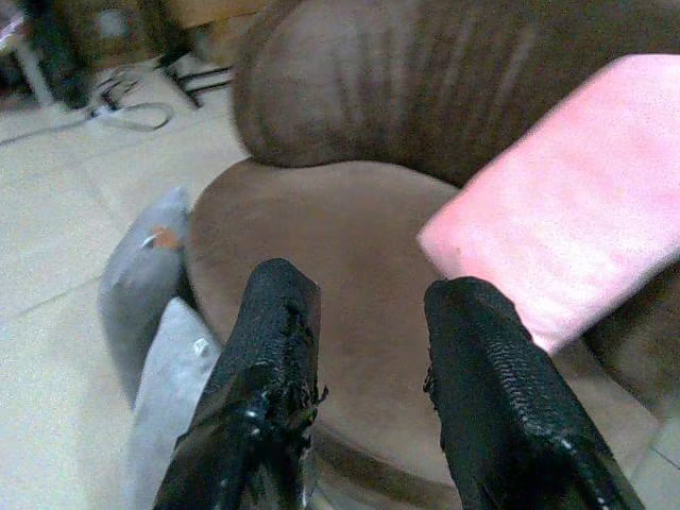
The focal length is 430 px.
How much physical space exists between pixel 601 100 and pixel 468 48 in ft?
0.96

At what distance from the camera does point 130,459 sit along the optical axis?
58.2 cm

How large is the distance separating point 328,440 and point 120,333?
0.42 m

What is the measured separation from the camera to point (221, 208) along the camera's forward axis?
74.6 centimetres

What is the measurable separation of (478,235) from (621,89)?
0.24 m

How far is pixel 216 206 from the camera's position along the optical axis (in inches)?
29.78

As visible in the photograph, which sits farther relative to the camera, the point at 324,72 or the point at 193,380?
the point at 324,72

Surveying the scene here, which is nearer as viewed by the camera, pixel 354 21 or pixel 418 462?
pixel 418 462

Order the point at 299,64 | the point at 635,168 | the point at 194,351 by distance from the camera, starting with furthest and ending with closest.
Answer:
the point at 299,64 → the point at 194,351 → the point at 635,168

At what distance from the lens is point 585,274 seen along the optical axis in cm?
47.0

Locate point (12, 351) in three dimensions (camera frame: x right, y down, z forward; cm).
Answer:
(-74.3, 22.4, 96.7)

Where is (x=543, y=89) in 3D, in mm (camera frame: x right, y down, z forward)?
(324, -261, 696)

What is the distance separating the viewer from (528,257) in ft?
1.65

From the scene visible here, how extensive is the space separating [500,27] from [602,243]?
44.5 cm

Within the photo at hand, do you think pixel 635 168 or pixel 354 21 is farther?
pixel 354 21

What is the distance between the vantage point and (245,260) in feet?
2.13

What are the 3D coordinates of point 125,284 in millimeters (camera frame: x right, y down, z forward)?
(-323, 49, 640)

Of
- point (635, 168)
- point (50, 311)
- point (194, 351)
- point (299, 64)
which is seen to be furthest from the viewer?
point (50, 311)

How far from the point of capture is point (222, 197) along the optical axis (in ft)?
2.55

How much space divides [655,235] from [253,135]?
0.64 meters

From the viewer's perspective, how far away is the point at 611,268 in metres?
0.46

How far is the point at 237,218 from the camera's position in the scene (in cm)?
71.8

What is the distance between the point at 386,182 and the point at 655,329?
0.49 m
